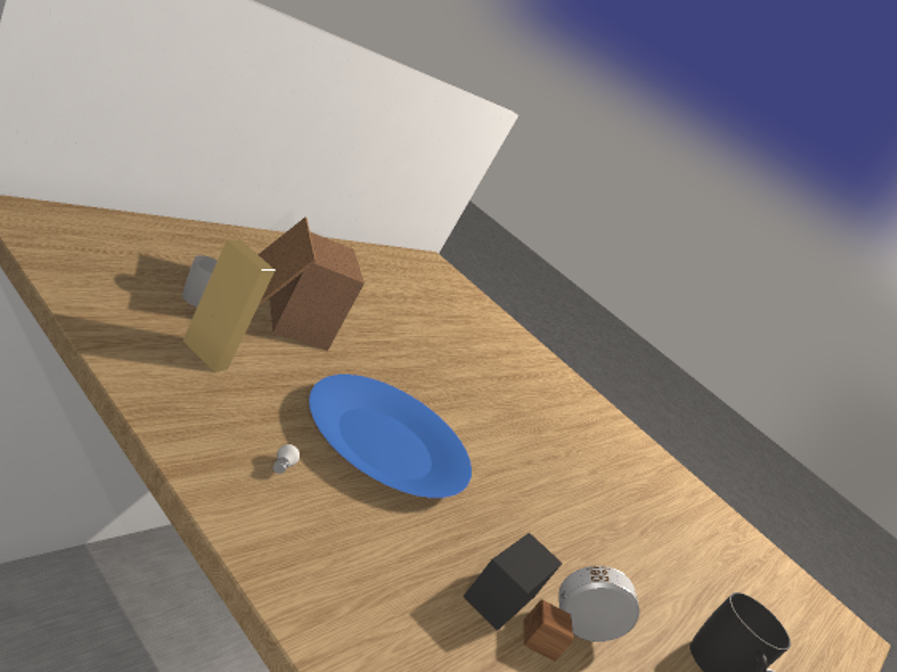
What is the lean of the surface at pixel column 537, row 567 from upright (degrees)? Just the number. 90
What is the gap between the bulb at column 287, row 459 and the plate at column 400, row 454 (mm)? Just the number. 46
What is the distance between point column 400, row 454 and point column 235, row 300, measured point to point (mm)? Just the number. 284
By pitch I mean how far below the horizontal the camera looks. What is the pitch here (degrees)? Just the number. 21
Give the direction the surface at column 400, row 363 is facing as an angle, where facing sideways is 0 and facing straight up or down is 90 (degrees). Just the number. 90
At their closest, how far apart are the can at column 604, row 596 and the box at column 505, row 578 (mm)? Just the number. 13
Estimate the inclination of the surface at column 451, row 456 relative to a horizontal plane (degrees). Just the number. 23
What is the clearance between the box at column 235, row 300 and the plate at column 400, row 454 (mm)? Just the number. 103
